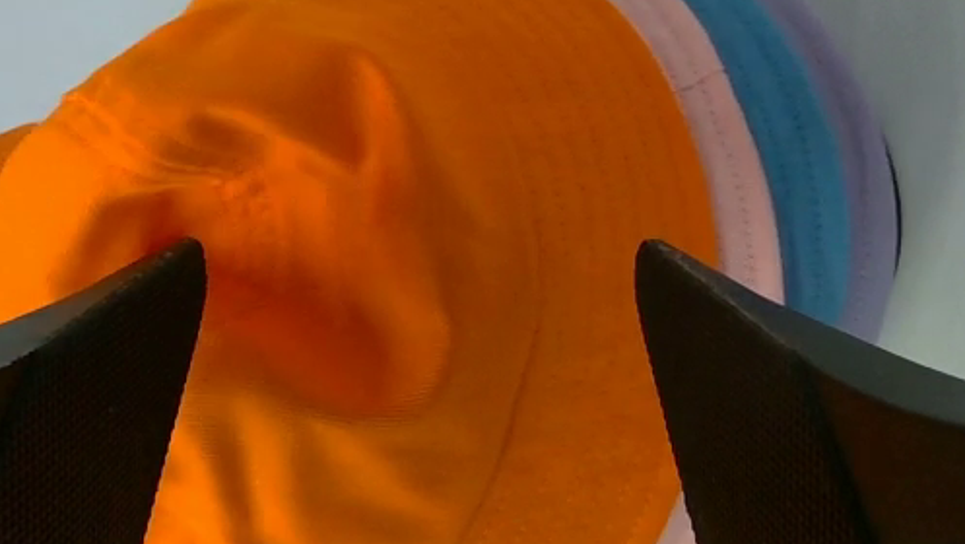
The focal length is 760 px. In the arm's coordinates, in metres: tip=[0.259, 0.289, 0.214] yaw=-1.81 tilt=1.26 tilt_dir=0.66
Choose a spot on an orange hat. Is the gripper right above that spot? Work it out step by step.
Orange hat: pixel (383, 284)
Going straight down, the gripper lands at: (699, 213)
Offset right in the image ≈ -0.009 m
Offset up in the image ≈ -0.008 m
Image right, in the arm's axes = (cos(yaw), sin(yaw)) = (cos(-1.81), sin(-1.81)) = (-0.237, -0.972)
Image up, in the arm's axes = (-sin(yaw), cos(yaw)) = (0.972, -0.237)
Move = offset right × image right + offset up × image up = -0.009 × (-0.237, -0.972) + (-0.008) × (0.972, -0.237) = (-0.006, 0.011) m
Target = tip + move = (0.259, 0.289) + (-0.006, 0.011) = (0.253, 0.300) m
Distance to move = √((-0.006)² + 0.011²) = 0.013 m
Lined up (within 0.02 m)? 0.013 < 0.02, so yes
